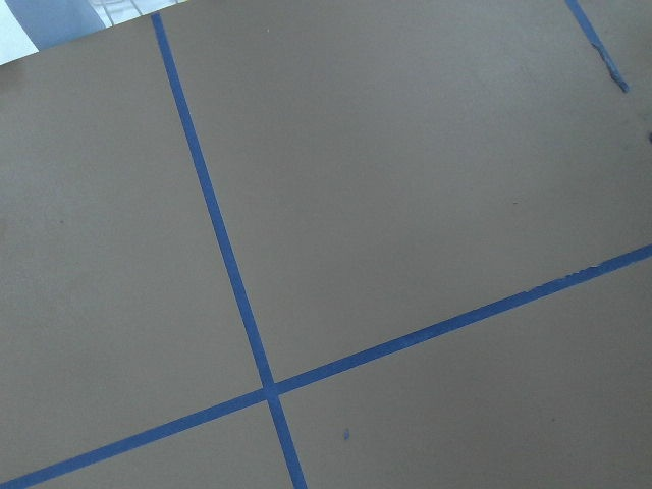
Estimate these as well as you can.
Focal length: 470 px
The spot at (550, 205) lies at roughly 42.5 centimeters from the camera.
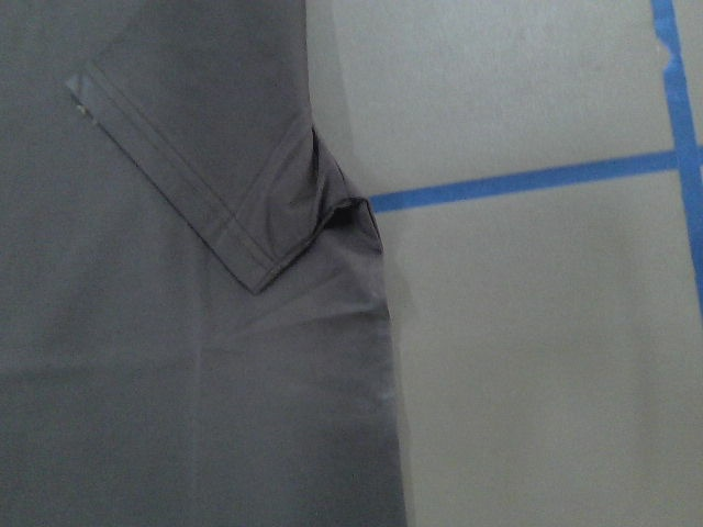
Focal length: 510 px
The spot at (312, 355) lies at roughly 27.0 centimeters from the camera.
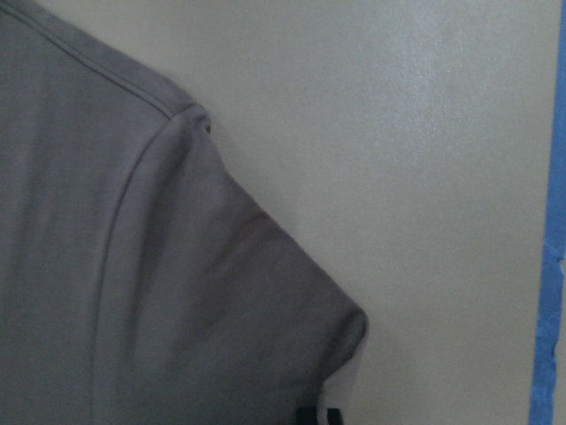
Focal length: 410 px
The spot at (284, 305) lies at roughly 19.1 centimeters from the camera.
